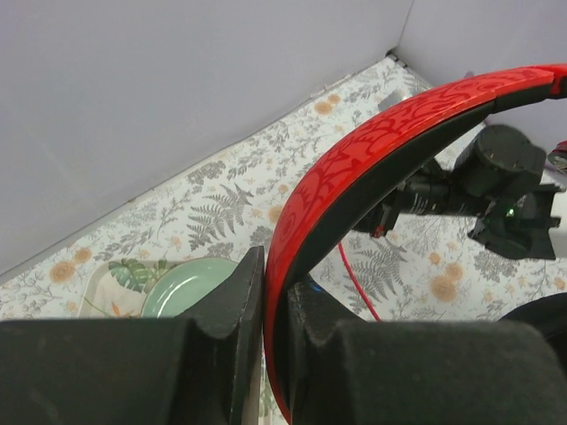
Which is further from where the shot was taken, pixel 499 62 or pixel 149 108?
pixel 499 62

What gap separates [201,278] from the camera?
57.7 centimetres

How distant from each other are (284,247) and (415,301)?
558 mm

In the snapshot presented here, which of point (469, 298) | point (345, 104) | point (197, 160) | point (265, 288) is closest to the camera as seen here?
point (265, 288)

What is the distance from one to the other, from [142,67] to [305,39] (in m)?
0.329

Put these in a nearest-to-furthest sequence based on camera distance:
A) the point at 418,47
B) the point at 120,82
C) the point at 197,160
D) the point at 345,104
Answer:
the point at 120,82 → the point at 197,160 → the point at 345,104 → the point at 418,47

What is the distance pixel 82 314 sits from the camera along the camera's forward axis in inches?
21.49

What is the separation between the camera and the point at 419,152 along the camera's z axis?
97 mm

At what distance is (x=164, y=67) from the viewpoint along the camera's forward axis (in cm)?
52.9

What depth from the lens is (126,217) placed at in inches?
25.31

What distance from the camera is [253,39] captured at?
1.969 feet

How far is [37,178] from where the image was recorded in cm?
51.9

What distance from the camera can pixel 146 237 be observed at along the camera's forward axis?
0.626 metres

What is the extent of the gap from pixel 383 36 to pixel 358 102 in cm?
18.7

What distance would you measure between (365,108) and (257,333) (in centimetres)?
77.6

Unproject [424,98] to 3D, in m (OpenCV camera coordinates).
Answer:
(0.041, -0.033, 0.103)

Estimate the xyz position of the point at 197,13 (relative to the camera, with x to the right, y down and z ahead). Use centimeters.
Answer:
(-12.3, -28.6, 50.1)

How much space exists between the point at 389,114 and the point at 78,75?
485mm

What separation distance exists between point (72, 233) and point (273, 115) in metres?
0.465

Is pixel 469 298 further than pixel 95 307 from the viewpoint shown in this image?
Yes

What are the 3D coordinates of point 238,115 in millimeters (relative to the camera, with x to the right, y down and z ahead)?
(-92, -197, 711)

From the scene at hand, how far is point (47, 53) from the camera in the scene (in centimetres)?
41.4

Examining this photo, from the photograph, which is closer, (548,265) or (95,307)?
(95,307)
